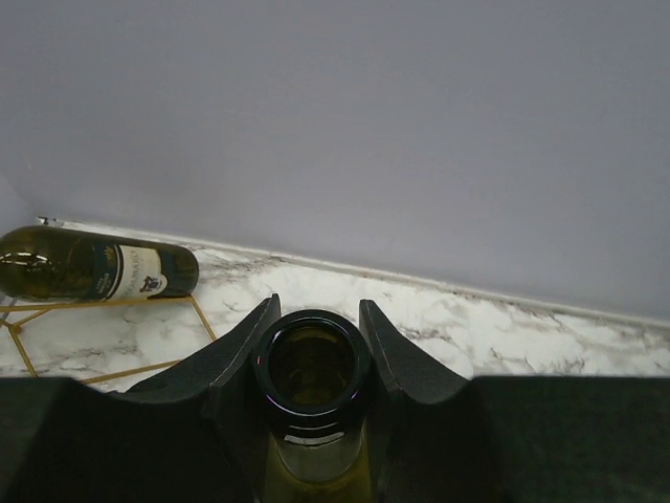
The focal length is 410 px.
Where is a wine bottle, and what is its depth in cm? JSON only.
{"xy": [49, 264], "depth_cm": 37.6}
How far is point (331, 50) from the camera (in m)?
0.359
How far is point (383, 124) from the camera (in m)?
0.418
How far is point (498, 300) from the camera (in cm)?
64.8
